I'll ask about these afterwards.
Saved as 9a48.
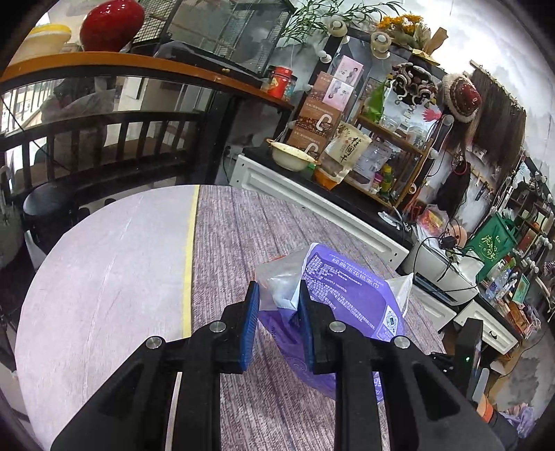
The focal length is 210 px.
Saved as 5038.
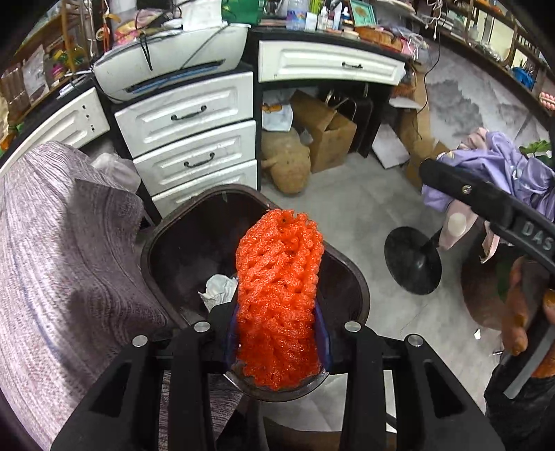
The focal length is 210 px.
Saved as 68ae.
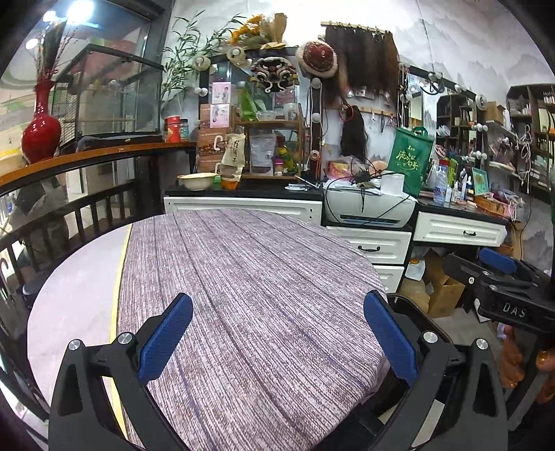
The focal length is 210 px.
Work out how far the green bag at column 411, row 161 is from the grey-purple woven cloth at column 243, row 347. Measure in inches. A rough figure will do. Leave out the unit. 41
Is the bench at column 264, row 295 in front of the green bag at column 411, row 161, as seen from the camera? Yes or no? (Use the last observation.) yes
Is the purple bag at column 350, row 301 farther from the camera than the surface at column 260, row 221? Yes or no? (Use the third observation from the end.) no
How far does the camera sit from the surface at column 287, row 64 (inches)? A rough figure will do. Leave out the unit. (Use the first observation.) 38
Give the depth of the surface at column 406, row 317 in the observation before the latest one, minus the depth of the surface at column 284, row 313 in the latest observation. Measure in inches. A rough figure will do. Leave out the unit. 17
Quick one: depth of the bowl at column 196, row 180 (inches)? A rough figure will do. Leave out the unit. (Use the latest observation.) 37
